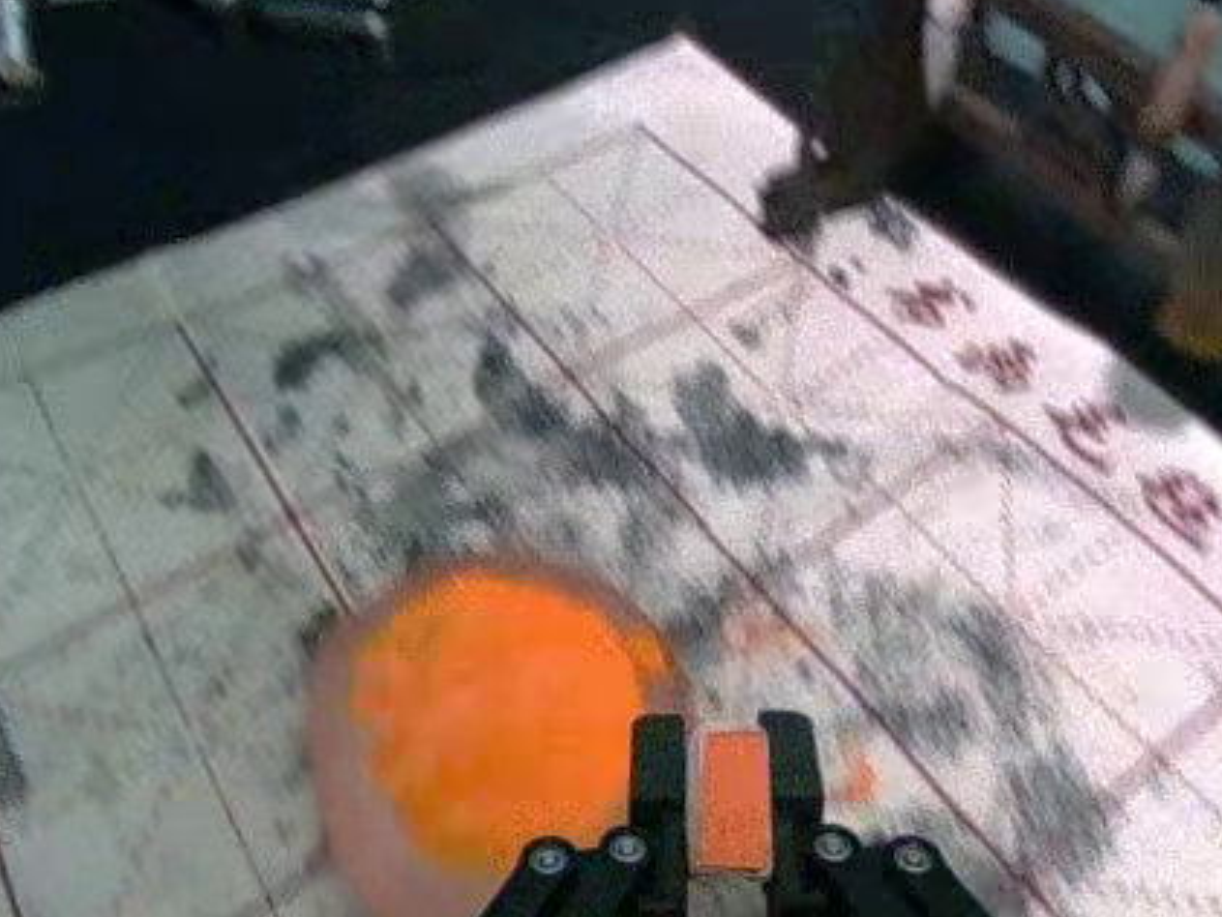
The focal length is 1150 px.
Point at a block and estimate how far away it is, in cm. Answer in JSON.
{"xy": [732, 802], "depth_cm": 15.0}
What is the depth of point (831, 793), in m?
0.283
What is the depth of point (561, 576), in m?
0.309
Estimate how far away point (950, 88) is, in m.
0.378
